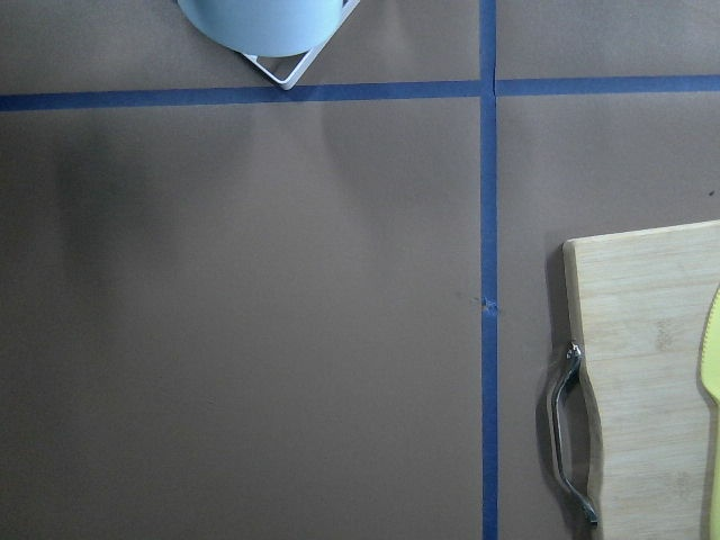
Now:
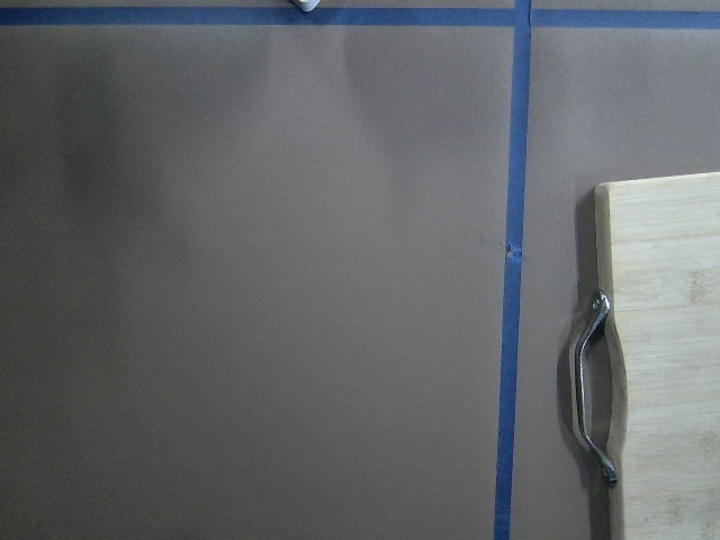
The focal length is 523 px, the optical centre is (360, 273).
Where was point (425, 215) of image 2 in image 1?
[404, 274]
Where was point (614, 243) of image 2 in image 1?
[583, 297]
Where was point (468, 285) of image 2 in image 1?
[447, 338]
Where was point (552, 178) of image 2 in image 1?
[522, 235]
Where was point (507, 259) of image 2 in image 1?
[484, 313]
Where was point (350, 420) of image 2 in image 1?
[339, 471]
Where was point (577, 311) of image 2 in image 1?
[552, 360]
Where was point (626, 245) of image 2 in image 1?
[593, 299]
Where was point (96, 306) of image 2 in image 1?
[95, 370]
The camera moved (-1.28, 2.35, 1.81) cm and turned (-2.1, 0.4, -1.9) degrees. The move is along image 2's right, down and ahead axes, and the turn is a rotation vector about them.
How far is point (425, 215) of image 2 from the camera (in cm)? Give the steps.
Match in image 1: (404, 274)
Lens distortion: small
Without the rotation = (404, 274) rotated by (2.1, -0.4, 1.9) degrees = (401, 256)
Shift in y = 256 - 215 = 41 px
Pixels from centre = 256 - 273 = -17 px
Depth = (focal length × move down - pixels from centre × move ahead) / shift = (523 × 2.35 - (-17) × 1.81) / 41 = (1229.05 - (-30.77)) / 41 = 1259.82 / 41 = 30.7 cm
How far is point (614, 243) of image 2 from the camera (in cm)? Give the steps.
Match in image 1: (583, 297)
Lens distortion: small
Without the rotation = (583, 297) rotated by (2.1, -0.4, 1.9) degrees = (578, 285)
Shift in y = 285 - 243 = 42 px
Pixels from centre = 285 - 273 = 12 px
Depth = (focal length × move down - pixels from centre × move ahead) / shift = (523 × 2.35 - 12 × 1.81) / 42 = (1229.05 - 21.72) / 42 = 1207.33 / 42 = 28.7 cm
